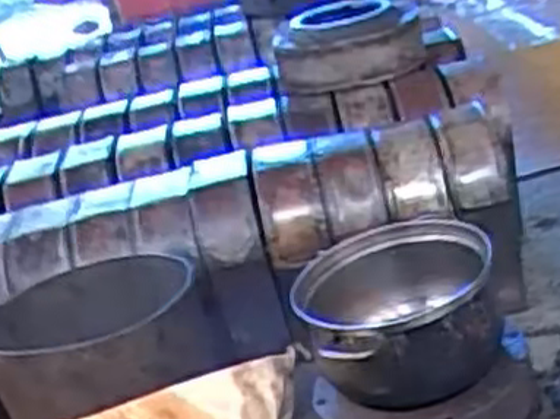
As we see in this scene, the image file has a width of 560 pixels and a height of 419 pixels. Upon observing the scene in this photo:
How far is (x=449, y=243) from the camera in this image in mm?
1114

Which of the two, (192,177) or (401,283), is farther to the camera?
(192,177)

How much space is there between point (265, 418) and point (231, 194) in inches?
17.96

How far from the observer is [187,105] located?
201.1 cm

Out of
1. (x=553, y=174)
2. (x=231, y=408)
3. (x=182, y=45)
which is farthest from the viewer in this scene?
(x=182, y=45)

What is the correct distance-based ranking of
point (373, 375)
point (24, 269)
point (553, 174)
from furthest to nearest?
point (553, 174)
point (24, 269)
point (373, 375)

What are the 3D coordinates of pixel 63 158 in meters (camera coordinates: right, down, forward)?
(-0.391, -0.091, 1.885)

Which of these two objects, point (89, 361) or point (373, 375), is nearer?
point (373, 375)

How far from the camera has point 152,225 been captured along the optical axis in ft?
4.783

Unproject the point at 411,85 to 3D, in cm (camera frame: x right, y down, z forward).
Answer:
(24.3, -23.0, 185.2)

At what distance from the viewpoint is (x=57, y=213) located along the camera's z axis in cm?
156.2

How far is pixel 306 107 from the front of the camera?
73.18 inches

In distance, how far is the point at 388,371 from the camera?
960mm

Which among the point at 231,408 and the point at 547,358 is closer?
the point at 231,408

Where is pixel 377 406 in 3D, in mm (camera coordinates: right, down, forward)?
(99, 200, 999)

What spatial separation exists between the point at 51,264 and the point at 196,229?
0.218 meters

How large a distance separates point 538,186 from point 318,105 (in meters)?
0.460

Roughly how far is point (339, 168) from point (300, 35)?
0.536m

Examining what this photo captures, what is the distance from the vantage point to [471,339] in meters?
0.961

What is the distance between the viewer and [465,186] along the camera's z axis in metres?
1.409

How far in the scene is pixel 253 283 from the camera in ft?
4.631

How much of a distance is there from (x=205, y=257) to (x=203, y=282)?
35 millimetres

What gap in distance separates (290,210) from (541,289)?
41.7 cm
